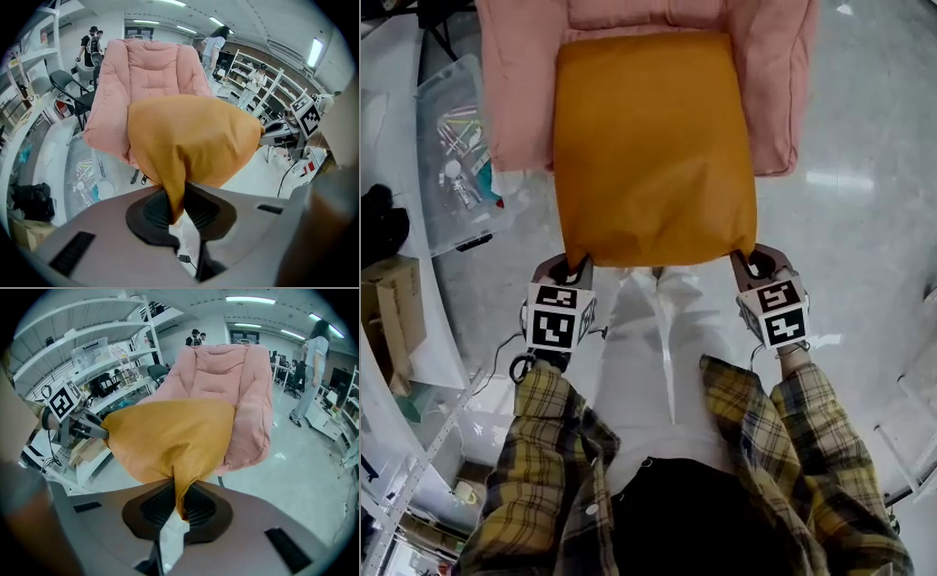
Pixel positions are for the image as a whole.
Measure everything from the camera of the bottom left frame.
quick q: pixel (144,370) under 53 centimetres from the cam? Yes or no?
No

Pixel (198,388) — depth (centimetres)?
The distance between the lens and pixel (198,388) is 61.1 centimetres.

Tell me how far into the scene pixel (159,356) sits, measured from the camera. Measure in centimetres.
Pixel (159,356) has a depth from the camera of 109.4 centimetres.

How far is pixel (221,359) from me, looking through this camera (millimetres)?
From the lens, pixel (221,359) is about 456 millimetres away.

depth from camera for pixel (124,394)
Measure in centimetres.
The camera is separated from pixel (124,394) by 89.7 centimetres.

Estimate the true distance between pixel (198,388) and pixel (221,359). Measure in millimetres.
The straight-line distance between pixel (198,388) and pixel (221,359) is 262 millimetres.

